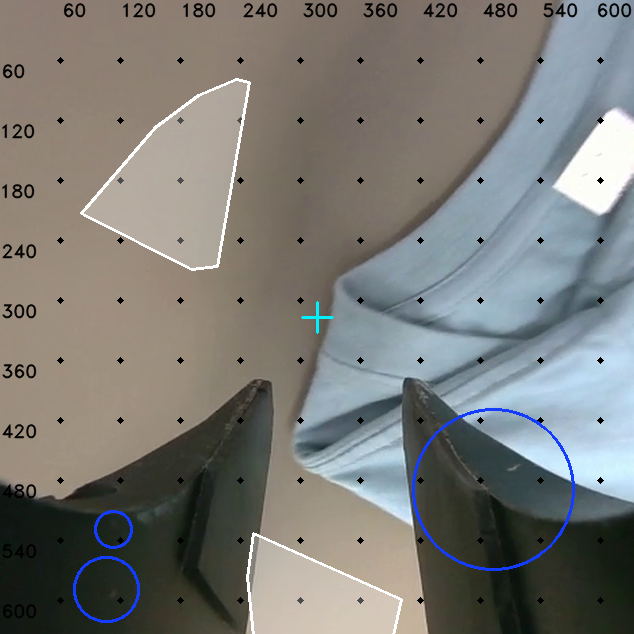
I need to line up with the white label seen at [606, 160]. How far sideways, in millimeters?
right: 79

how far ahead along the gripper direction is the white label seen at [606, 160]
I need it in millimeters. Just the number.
55

